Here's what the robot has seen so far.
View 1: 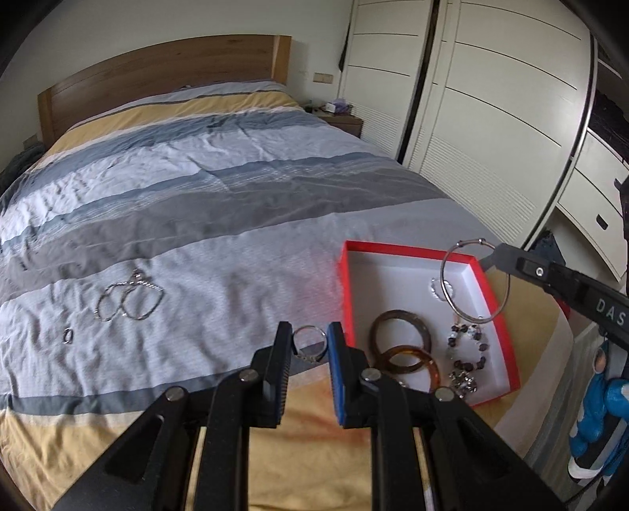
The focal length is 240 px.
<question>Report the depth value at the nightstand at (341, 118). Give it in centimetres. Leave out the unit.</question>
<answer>150.2</answer>
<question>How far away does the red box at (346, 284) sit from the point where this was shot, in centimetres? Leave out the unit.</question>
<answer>24.6</answer>
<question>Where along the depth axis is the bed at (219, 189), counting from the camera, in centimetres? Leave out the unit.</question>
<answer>41.2</answer>
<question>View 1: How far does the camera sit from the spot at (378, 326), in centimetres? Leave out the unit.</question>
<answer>24.5</answer>
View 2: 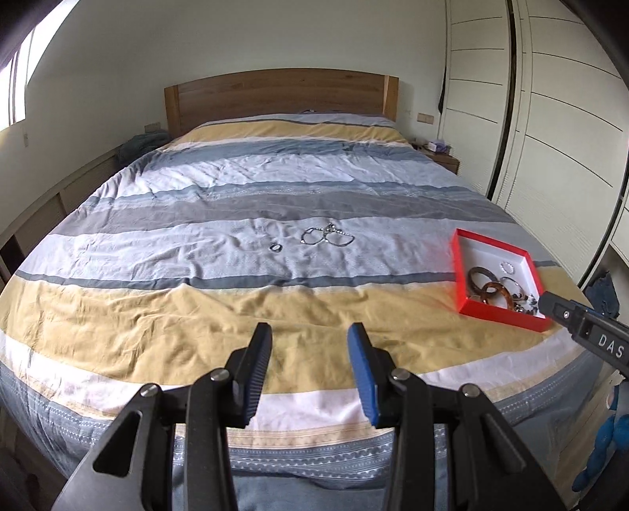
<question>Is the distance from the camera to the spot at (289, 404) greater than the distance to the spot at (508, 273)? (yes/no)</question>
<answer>No.</answer>
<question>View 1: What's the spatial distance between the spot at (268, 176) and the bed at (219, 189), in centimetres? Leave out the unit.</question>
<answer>10.4</answer>
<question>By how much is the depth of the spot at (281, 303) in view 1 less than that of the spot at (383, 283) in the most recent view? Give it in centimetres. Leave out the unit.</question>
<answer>12.1</answer>
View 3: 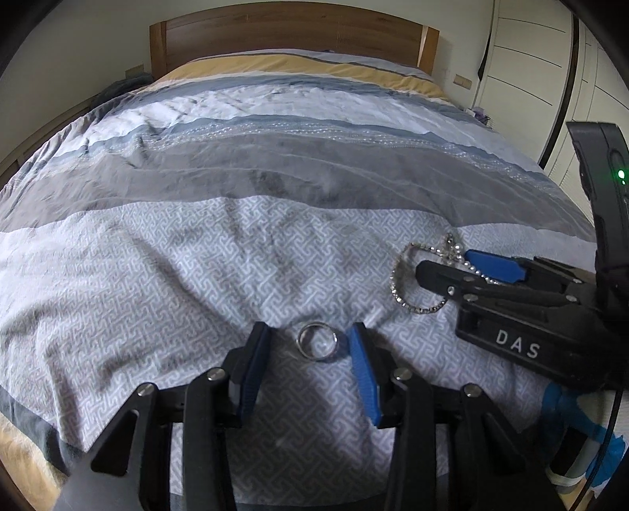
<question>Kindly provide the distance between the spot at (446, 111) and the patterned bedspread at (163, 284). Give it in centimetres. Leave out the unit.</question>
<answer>99.3</answer>
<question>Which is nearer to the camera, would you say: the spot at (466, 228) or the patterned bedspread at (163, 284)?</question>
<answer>patterned bedspread at (163, 284)</answer>
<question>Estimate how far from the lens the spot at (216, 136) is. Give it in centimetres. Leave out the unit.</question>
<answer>25.9</answer>
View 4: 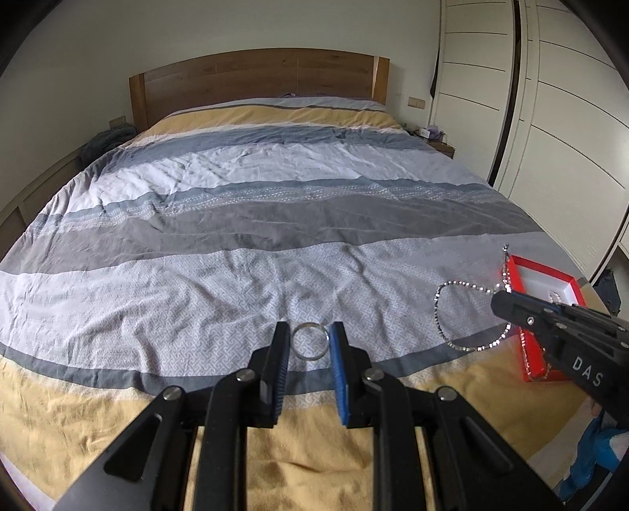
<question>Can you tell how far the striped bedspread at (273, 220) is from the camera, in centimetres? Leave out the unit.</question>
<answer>39.3</answer>
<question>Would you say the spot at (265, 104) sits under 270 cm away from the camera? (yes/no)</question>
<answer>Yes.</answer>
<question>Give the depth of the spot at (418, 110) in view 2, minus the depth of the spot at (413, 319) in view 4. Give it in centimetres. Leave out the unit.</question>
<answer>145.4</answer>
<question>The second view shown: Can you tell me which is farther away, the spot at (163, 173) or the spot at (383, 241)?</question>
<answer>spot at (163, 173)</answer>
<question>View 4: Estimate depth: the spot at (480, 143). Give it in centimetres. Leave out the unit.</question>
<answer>123.1</answer>
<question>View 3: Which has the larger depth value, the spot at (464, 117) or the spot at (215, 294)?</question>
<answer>spot at (464, 117)</answer>
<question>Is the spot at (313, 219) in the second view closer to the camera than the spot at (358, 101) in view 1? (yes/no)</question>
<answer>Yes.</answer>
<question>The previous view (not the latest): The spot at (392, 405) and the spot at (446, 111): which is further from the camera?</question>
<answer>spot at (446, 111)</answer>
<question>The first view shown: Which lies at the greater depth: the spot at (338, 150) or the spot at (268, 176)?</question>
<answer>spot at (338, 150)</answer>
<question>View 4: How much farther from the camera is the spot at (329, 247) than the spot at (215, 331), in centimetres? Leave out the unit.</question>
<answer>11.6</answer>
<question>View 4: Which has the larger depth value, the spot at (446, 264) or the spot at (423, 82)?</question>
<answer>spot at (423, 82)</answer>
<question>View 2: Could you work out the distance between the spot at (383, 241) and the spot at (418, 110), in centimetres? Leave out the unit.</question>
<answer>193.2</answer>
